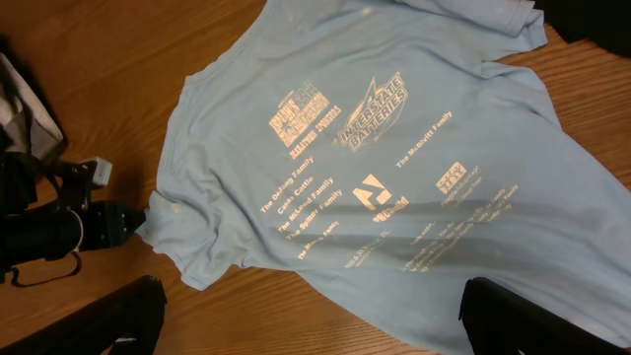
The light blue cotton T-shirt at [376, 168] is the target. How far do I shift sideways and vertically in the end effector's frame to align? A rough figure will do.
right 8 cm, down 10 cm

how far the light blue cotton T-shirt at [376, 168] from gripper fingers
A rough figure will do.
35 cm

